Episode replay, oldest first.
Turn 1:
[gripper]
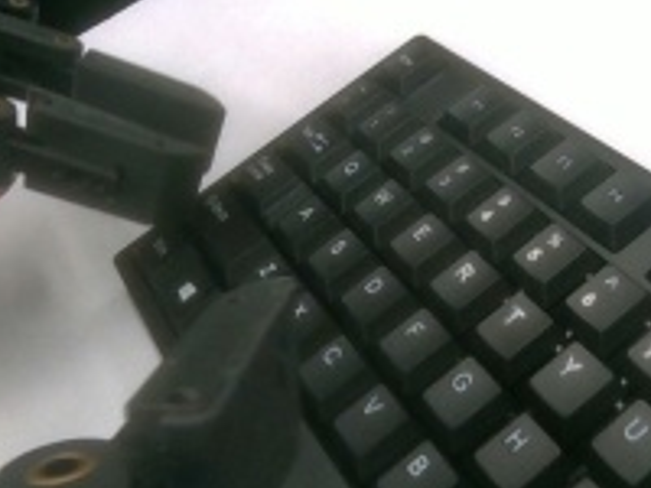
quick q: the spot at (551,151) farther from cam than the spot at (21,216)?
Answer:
No.
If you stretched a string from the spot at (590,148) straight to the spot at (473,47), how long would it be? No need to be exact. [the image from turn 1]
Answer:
10 centimetres.
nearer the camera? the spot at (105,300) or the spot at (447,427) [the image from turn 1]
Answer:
The spot at (447,427).
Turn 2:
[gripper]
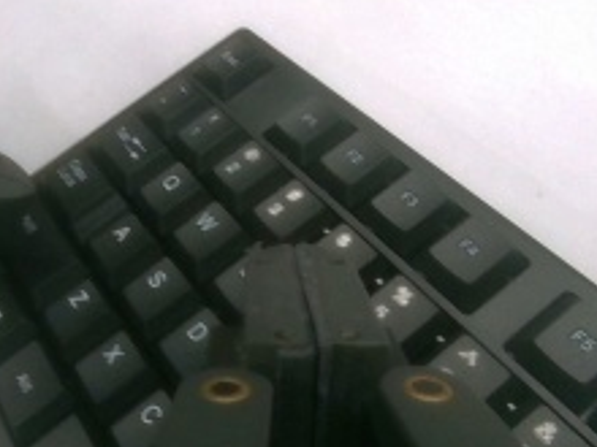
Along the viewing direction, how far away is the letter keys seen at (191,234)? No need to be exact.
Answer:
15 centimetres.
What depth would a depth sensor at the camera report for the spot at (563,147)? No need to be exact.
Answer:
17 centimetres.
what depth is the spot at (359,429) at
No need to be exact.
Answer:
8 centimetres.
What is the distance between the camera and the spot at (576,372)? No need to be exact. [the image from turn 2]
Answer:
12 centimetres.
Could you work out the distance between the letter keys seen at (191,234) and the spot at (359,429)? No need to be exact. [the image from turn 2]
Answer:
8 centimetres.
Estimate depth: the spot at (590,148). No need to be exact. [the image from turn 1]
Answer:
18 centimetres.
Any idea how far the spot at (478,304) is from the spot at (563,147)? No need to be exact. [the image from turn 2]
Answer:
7 centimetres.
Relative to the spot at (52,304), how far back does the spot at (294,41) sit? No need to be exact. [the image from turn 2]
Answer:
7 centimetres.
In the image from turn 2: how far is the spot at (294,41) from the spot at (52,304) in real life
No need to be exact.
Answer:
13 centimetres.
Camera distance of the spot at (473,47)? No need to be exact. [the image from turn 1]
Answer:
26 centimetres.
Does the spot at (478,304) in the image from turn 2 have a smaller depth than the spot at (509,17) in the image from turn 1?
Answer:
Yes.
